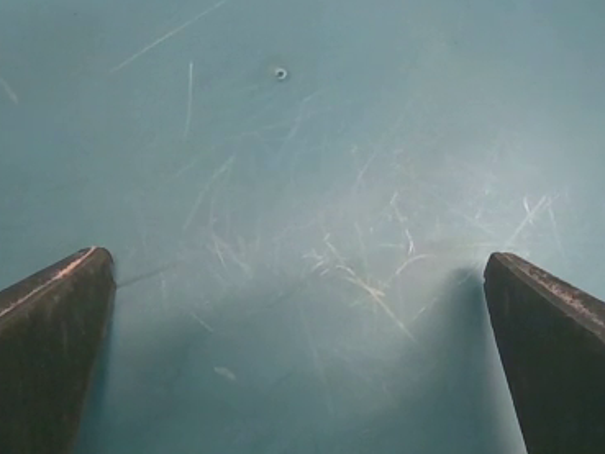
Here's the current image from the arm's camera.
Input: distance from camera to the spot at (x=530, y=251) (m)?
Output: 0.162 m.
Input: Tell me how far into the scene the spot at (x=420, y=248) sits, measured from the camera. Measure in m.
Output: 0.160 m.
Input: So how far away from us is the spot at (x=551, y=256) in this picture (m)?
Output: 0.162 m.
Input: Estimate the distance from the camera to the spot at (x=233, y=331). Measure in m.
Output: 0.155 m.
Input: Depth comparison between the spot at (x=61, y=9) and the spot at (x=66, y=295): which is farther?
Output: The spot at (x=61, y=9).
